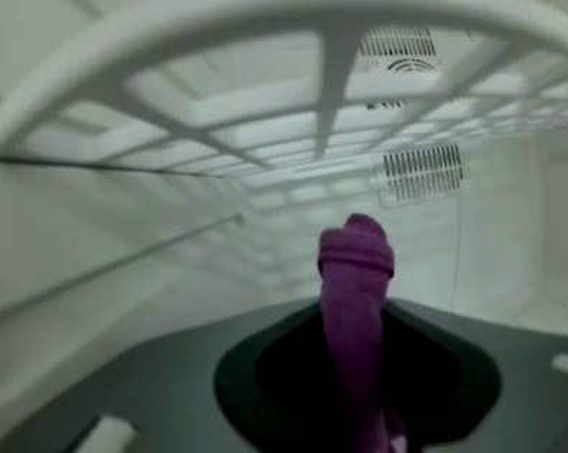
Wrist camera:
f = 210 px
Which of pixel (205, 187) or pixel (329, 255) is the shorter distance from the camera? Pixel (329, 255).
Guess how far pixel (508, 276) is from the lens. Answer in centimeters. 16.7 cm.
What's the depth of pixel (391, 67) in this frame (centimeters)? 14.9 cm.
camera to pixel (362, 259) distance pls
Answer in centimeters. 8.1 cm.
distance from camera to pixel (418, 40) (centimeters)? 14.0 cm.
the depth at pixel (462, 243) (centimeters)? 17.4 cm.
